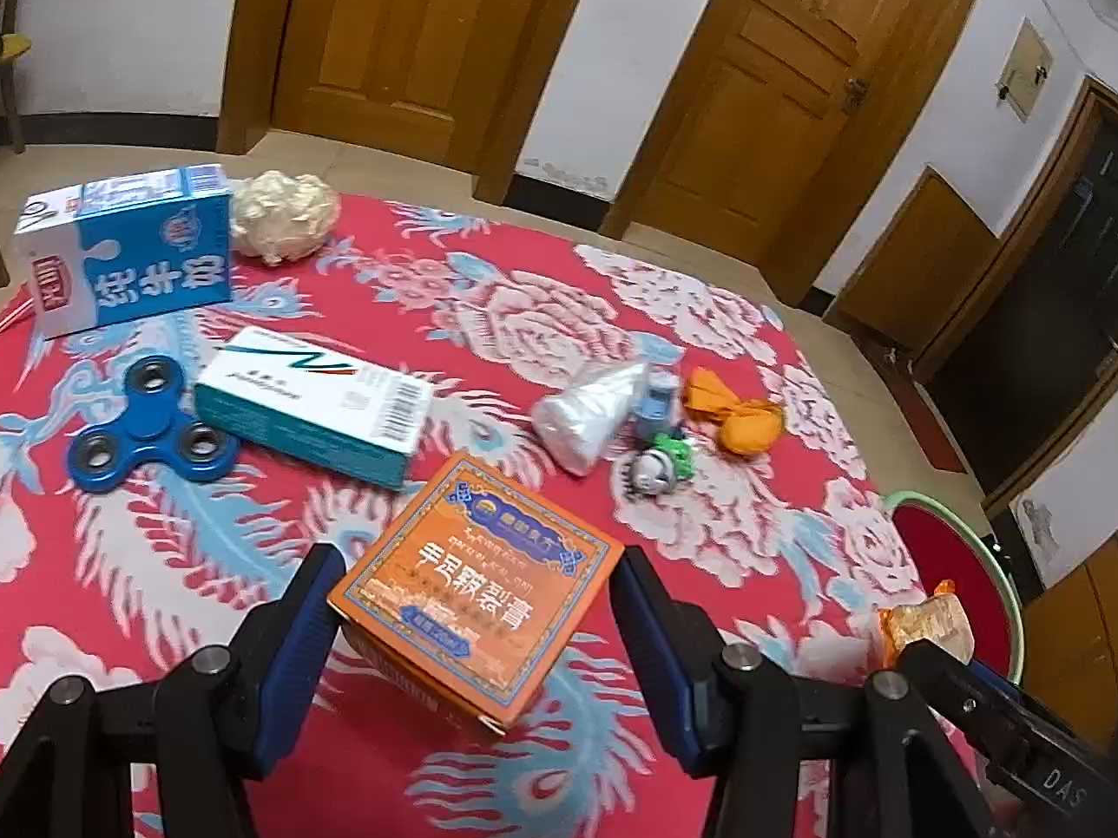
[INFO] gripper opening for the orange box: 44 millimetres.
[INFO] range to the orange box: 101 millimetres.
